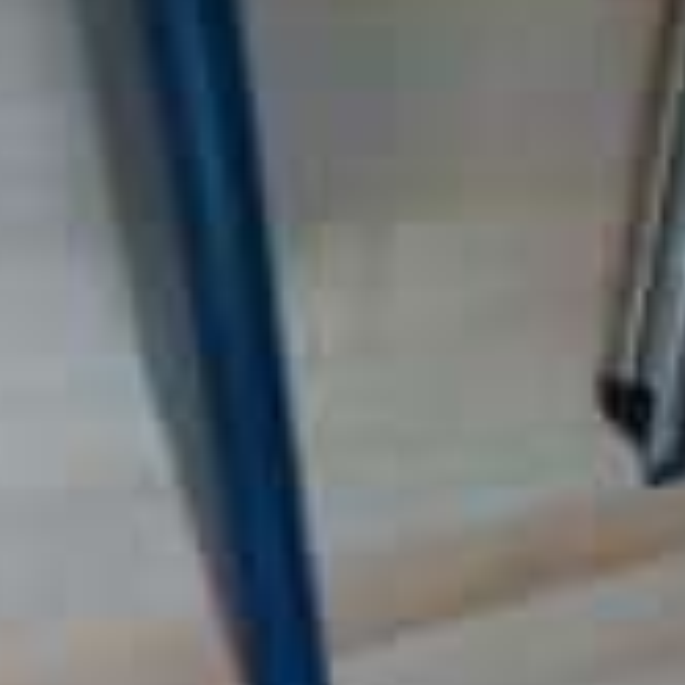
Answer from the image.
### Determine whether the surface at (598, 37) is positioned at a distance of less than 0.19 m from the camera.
No.

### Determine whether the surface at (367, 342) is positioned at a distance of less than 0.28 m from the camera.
No.

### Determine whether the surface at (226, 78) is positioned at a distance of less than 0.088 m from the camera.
No.

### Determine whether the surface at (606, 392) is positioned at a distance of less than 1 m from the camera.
Yes.

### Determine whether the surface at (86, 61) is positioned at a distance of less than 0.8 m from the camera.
Yes.

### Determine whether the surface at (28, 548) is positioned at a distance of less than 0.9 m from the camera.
Yes.

